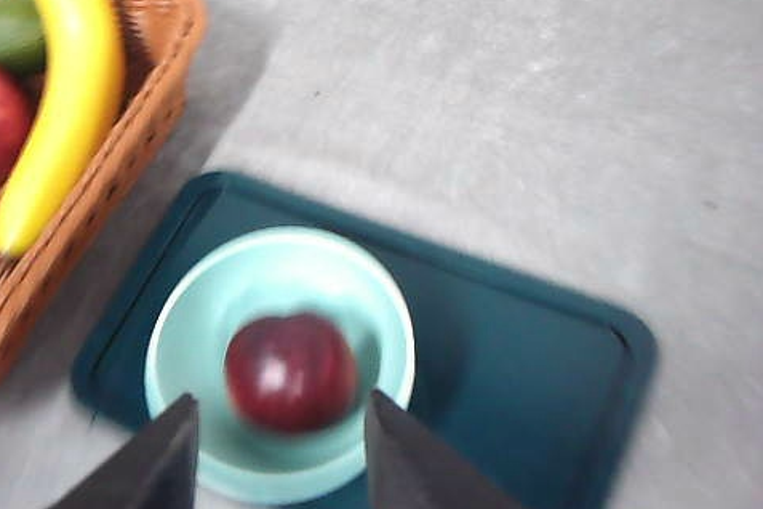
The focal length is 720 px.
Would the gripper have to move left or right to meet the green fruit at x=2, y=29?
Left.

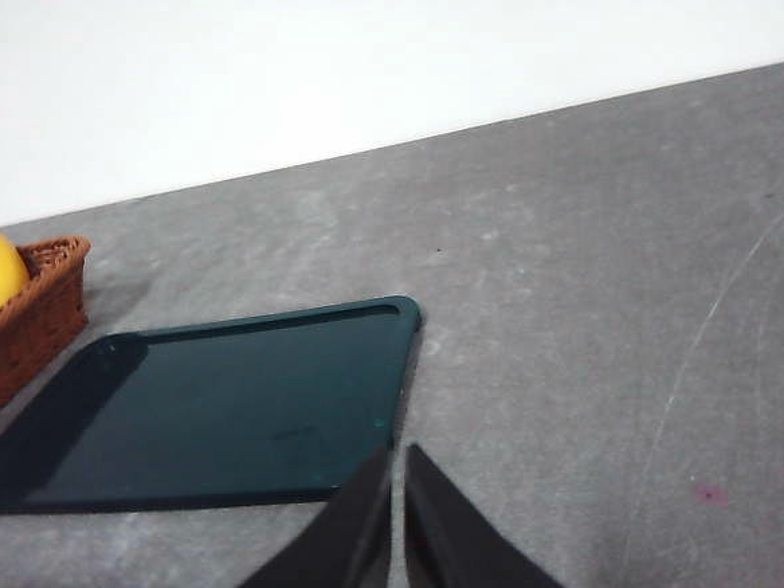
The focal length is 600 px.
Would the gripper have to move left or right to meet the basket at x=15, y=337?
Left.

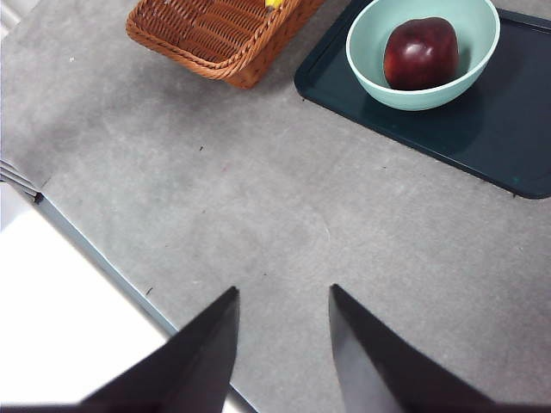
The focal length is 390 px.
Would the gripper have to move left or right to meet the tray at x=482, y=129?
Right.

